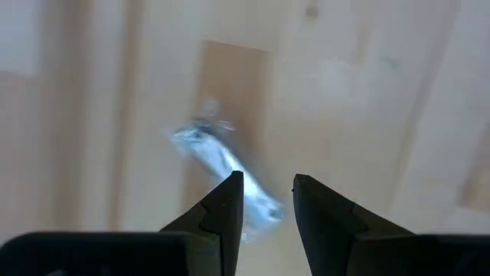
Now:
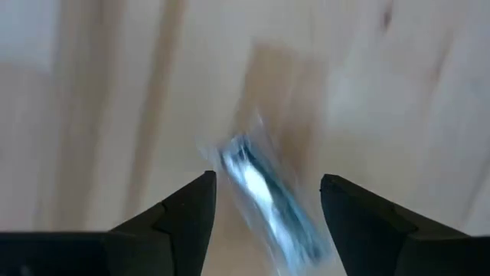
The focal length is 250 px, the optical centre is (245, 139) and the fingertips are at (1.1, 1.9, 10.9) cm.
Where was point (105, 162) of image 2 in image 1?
[90, 155]
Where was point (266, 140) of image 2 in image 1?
[222, 123]
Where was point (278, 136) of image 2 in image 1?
[231, 118]
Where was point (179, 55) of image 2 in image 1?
[142, 54]
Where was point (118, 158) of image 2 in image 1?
[100, 150]
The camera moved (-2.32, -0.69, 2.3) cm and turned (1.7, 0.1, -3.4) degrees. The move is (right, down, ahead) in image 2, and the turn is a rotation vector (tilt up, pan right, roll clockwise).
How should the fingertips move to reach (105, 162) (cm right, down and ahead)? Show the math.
Same point in image 1: (90, 155)
Lens distortion: small
With the camera's turn undone = (90, 155) rotated by (-1.7, -0.1, 3.4) degrees = (88, 153)
Disparity in x = 88 − 105 = -17 px
Pixels from centre = 88 − 245 = -157 px
Depth = (focal length × move right − pixels from centre × move ahead) ÷ disparity = (250 × (-2.32) − (-157) × 2.3) ÷ (-17) = (-580 − (-361.1)) ÷ (-17) = -218.9 ÷ (-17) = 12.9 cm
Right of the camera = (x − centre x) × depth ÷ focal length = (105 − 245) × 12.9 ÷ 250 = -7.2 cm
Down from the camera = (y − centre y) × depth ÷ focal length = (162 − 139) × 12.9 ÷ 250 = 1.2 cm
From the fingertips = (right, down, depth) − fingertips = (-7.2, 1.2, 12.9) − (1.1, 1.9, 10.9) = (-8.3, -0.7, 2.0) cm
Between the fingers? no
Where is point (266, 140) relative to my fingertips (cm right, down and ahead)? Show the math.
Same point in image 1: (222, 123)
Lens distortion: small
With the camera's turn undone = (222, 123) rotated by (-1.7, -0.1, 3.4) degrees = (222, 129)
Disparity in x = 222 − 266 = -44 px
Pixels from centre = 222 − 245 = -23 px
Depth = (focal length × move right − pixels from centre × move ahead) ÷ disparity = (250 × (-2.32) − (-23) × 2.3) ÷ (-44) = (-580 − (-52.9)) ÷ (-44) = -527.1 ÷ (-44) = 12.0 cm
Right of the camera = (x − centre x) × depth ÷ focal length = (266 − 245) × 12.0 ÷ 250 = 1.0 cm
Down from the camera = (y − centre y) × depth ÷ focal length = (140 − 139) × 12.0 ÷ 250 = 0.0 cm
From the fingertips = (right, down, depth) − fingertips = (1.0, 0.0, 12.0) − (1.1, 1.9, 10.9) = (-0.1, -1.9, 1.1) cm
Between the fingers? no
